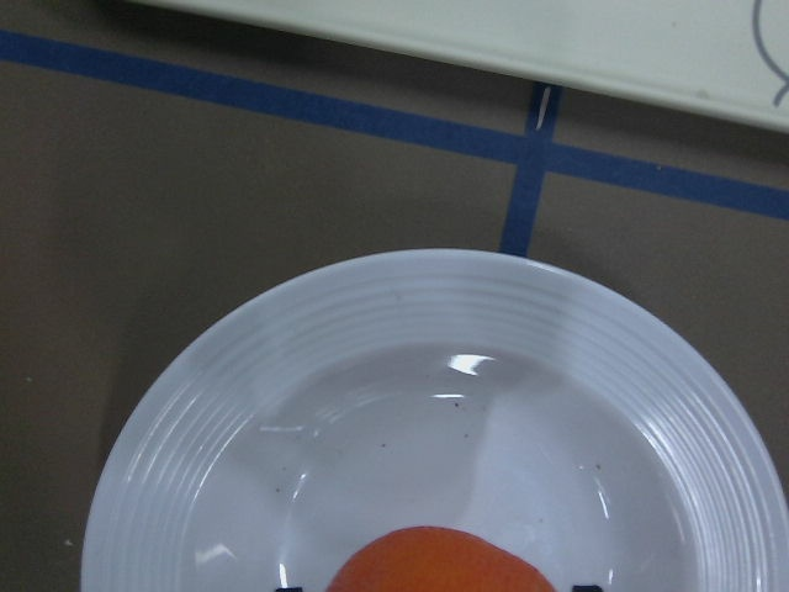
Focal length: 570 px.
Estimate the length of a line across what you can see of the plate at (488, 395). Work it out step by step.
Real span ≈ 18.2 cm
Opposite edges: (130, 420), (748, 420)
Apparent span = 748 - 130 = 618 px
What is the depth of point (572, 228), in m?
0.200
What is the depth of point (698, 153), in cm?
19.9
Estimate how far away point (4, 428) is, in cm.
20.4
